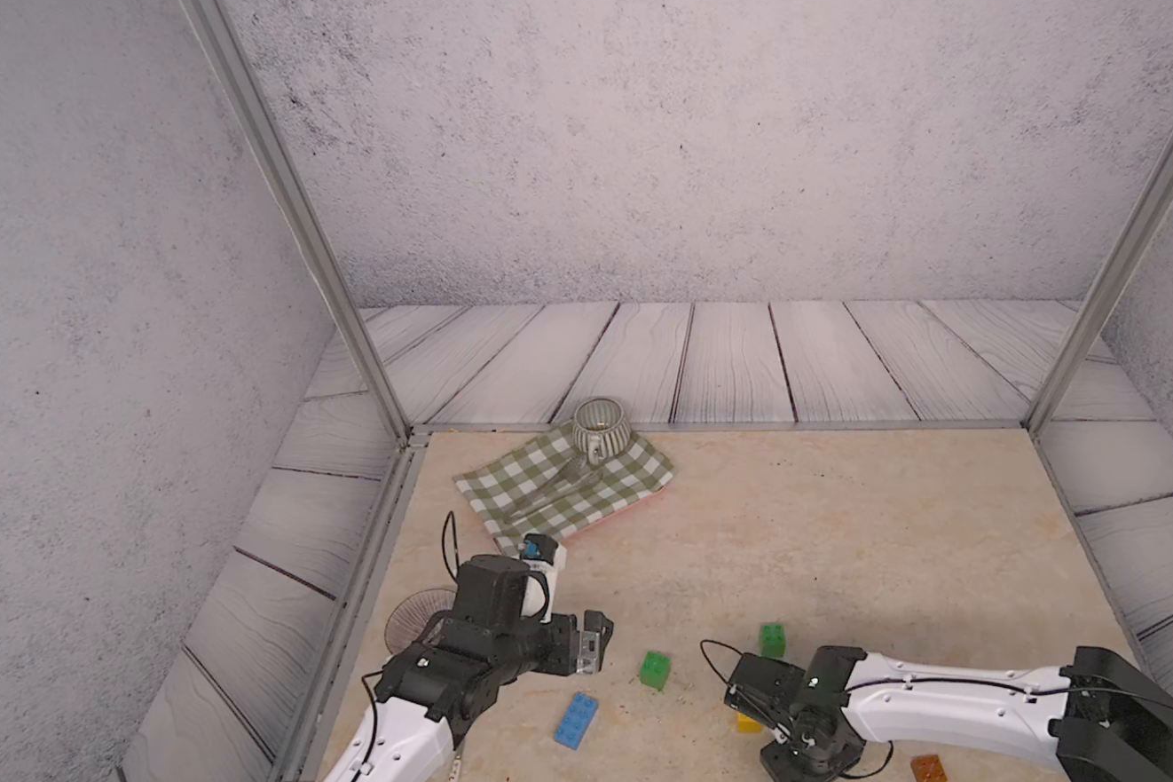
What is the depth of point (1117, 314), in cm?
104.4
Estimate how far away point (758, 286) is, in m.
1.06
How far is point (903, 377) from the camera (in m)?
1.20
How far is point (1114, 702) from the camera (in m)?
0.49
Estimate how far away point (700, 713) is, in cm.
89.2
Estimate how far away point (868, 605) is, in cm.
99.6
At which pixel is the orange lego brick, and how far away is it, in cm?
(927, 770), 82.7 cm
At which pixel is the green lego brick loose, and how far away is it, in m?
(654, 667), 0.900 m
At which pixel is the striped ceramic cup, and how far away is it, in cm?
(602, 431), 113.1 cm
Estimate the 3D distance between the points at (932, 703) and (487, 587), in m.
0.39
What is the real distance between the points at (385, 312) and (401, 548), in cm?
38.3
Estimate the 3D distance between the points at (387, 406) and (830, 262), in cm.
80.2
